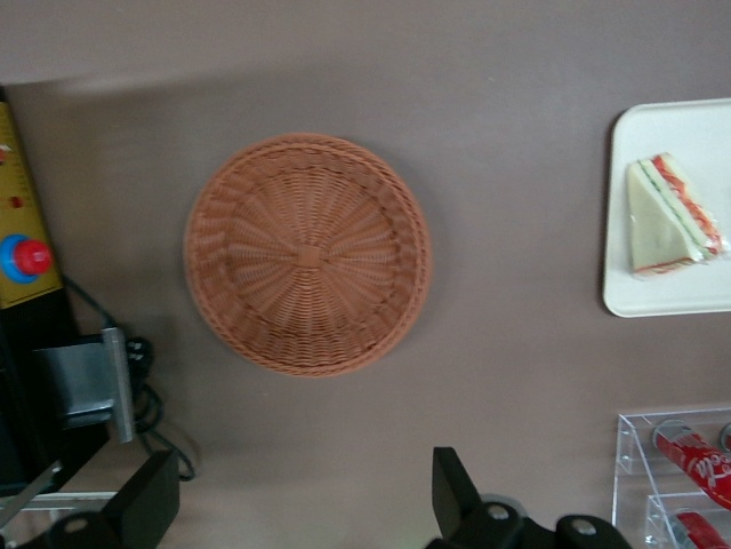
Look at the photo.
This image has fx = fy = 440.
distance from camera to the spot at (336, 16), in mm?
512 mm
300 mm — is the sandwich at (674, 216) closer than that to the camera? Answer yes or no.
no
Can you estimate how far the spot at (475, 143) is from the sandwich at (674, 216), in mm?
238 mm
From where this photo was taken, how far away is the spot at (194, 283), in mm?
538 mm
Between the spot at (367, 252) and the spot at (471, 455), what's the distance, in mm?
340 mm
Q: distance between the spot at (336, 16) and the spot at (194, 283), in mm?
356 mm
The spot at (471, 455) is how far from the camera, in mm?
647 mm
